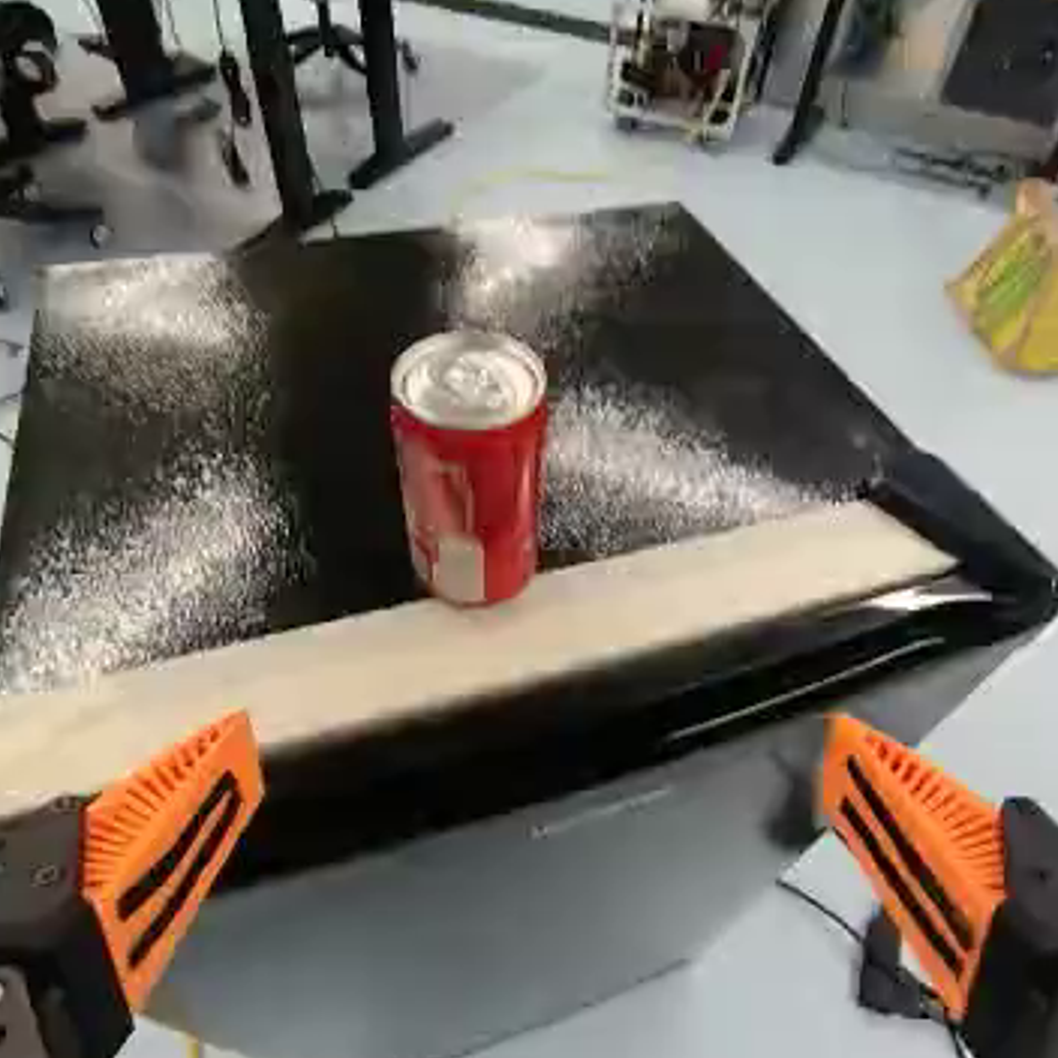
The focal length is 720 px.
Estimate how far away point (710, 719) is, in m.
0.314
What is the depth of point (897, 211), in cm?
245.1
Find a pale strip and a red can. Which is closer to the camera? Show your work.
Pale strip: at (680, 602), depth: about 32.6 cm
Red can: at (467, 476), depth: about 26.1 cm
Depths: 26.1 < 32.6
Closer: red can
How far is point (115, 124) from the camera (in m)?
2.516
